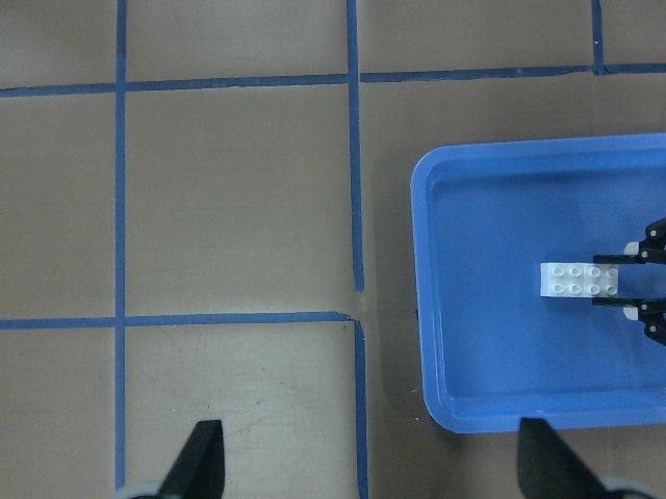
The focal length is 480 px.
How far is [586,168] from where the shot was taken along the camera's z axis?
474 mm

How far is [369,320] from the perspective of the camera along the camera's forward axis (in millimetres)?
478

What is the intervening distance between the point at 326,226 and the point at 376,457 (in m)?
0.234

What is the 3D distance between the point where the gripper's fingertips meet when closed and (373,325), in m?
0.319

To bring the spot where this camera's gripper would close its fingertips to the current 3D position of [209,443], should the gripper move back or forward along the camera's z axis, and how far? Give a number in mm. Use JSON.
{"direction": "back", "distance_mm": 30}

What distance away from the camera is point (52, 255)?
49.3cm

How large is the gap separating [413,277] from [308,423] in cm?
17.9

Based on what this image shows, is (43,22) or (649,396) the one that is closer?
(649,396)

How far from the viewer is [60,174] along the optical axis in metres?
0.496

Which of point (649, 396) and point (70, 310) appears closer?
point (649, 396)

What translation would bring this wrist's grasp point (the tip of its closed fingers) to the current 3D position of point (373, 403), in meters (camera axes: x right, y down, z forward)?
(0.023, 0.095, 0.314)

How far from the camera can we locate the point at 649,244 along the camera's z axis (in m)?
0.416

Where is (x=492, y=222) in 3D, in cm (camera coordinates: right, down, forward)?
(15.4, -2.6, 47.7)

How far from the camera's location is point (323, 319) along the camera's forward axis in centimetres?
48.0

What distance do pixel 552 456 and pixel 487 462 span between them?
1.273 feet

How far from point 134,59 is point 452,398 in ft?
1.547

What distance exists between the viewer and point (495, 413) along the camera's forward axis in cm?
44.5

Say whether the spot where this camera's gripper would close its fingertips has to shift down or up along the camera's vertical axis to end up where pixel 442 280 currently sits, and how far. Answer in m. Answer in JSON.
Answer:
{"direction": "up", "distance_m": 0.027}

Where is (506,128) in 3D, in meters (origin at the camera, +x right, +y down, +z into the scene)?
(0.169, -0.121, 0.483)

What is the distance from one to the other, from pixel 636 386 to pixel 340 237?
321mm

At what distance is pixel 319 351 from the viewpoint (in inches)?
18.84

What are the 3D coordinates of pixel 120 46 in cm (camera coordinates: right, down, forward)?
(-22.7, -21.2, 50.1)

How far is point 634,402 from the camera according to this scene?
0.447 meters

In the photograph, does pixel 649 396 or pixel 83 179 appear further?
pixel 83 179

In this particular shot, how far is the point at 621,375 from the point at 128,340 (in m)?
0.488
